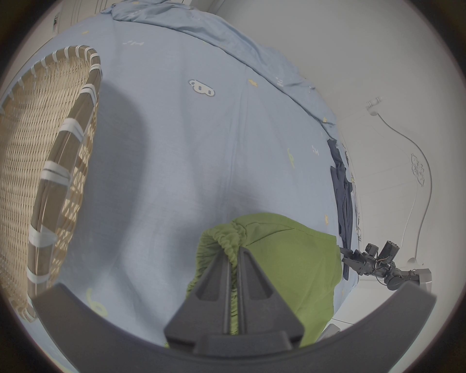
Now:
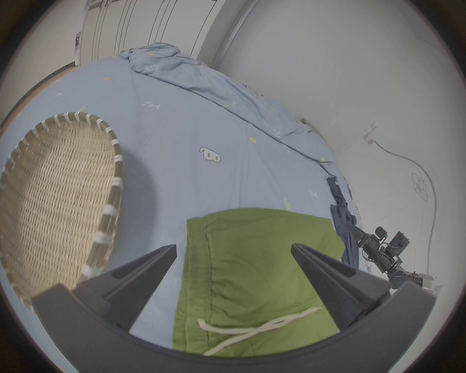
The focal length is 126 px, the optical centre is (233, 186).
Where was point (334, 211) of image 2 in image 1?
[333, 173]
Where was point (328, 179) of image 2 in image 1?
[329, 141]
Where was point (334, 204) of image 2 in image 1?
[334, 166]
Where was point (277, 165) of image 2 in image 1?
[279, 113]
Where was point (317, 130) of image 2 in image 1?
[319, 93]
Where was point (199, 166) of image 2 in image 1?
[188, 98]
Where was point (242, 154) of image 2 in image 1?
[241, 93]
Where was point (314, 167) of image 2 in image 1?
[316, 126]
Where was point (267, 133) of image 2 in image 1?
[268, 80]
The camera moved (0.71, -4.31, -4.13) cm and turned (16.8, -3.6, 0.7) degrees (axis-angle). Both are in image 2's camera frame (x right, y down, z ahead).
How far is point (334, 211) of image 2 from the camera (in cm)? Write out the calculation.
In image 1: (333, 173)
Lens distortion: too large to triangulate
Depth by eye ≈ 46.3 cm
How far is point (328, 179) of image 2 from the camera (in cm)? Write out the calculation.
In image 1: (329, 141)
Lens distortion: too large to triangulate
Depth by eye ≈ 61.7 cm
